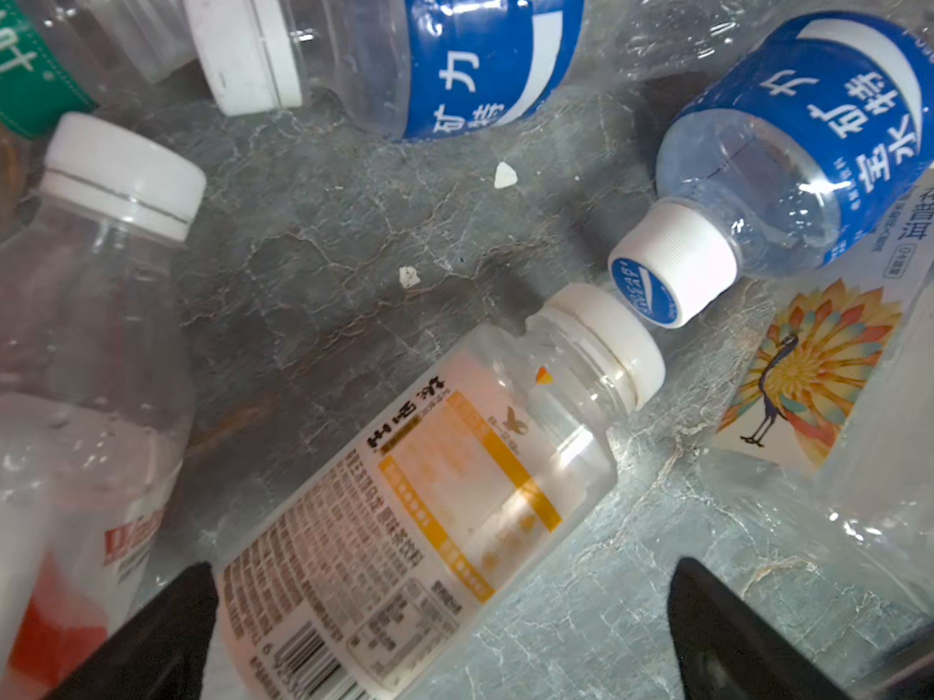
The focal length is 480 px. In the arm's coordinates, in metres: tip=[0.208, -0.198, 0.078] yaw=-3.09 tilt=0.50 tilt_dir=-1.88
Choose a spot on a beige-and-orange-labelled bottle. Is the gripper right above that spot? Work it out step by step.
Beige-and-orange-labelled bottle: at (430, 482)
Going straight down, the gripper lands at: (424, 553)
Gap right in the image ≈ 0.002 m
Gap up in the image ≈ 0.014 m
Image right, in the arm's axes = (cos(yaw), sin(yaw)) = (cos(-3.09), sin(-3.09)) = (-0.999, -0.052)
Image up, in the arm's axes = (-sin(yaw), cos(yaw)) = (0.052, -0.999)
Move = gap right × image right + gap up × image up = 0.002 × (-0.999, -0.052) + 0.014 × (0.052, -0.999) = (-0.001, -0.014) m
New position = tip + move = (0.208, -0.198) + (-0.001, -0.014) = (0.207, -0.212) m
Distance to move = √((-0.001)² + (-0.014)²) = 0.014 m
Lined up (within 0.02 m)? 0.014 < 0.02, so yes
